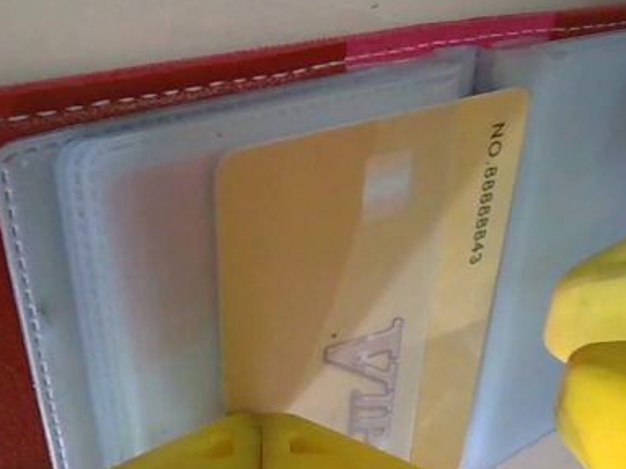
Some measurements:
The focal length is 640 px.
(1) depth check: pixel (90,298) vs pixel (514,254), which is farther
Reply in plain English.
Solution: Pixel (514,254) lies farther out.
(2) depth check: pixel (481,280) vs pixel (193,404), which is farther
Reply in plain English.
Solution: Pixel (481,280) lies farther out.
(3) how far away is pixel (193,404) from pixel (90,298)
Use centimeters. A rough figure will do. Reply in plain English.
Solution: ~3 cm
